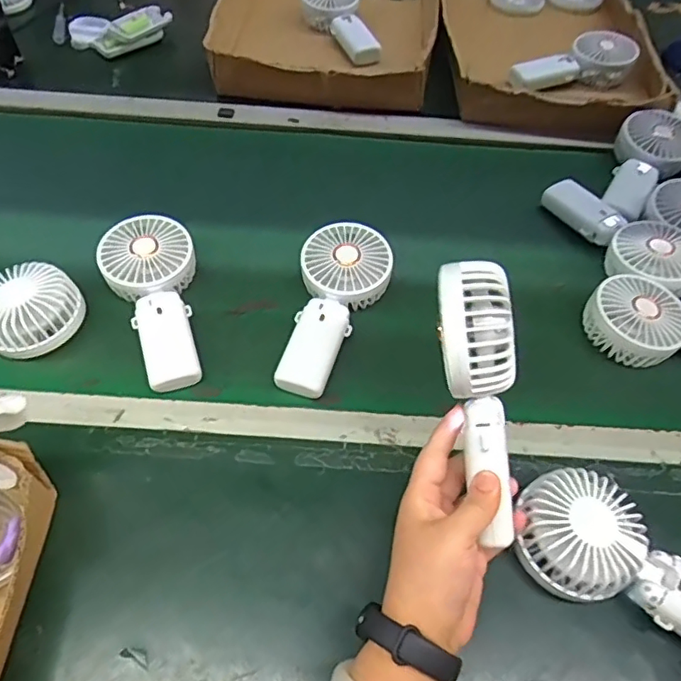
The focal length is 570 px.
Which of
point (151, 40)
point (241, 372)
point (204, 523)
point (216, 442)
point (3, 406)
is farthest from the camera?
point (151, 40)

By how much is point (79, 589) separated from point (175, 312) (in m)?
0.235

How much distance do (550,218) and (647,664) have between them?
0.448 m

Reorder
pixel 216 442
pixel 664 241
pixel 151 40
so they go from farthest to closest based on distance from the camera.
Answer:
pixel 151 40
pixel 664 241
pixel 216 442

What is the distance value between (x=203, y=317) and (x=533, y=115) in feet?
1.582

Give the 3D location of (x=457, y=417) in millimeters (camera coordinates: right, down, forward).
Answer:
(80, 53, 387)

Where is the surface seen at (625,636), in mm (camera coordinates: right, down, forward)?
(200, 207, 397)

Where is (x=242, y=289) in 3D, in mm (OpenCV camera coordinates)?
(-100, -52, 577)

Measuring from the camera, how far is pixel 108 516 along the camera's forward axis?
42.1cm

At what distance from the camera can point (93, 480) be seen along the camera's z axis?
0.435 metres

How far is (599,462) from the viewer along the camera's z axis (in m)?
0.465

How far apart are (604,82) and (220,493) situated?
2.419 ft

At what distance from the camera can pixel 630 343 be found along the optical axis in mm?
509

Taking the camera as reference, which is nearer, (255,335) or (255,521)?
(255,521)

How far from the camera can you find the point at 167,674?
0.370 metres

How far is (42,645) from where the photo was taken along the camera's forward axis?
1.241 ft

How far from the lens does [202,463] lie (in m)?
0.446

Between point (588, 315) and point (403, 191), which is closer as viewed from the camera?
point (588, 315)

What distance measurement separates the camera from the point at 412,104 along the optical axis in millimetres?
715

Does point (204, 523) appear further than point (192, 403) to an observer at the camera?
No

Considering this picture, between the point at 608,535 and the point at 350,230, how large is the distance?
0.347 meters

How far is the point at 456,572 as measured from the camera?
32.4 cm

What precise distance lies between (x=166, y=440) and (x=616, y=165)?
59.7 cm
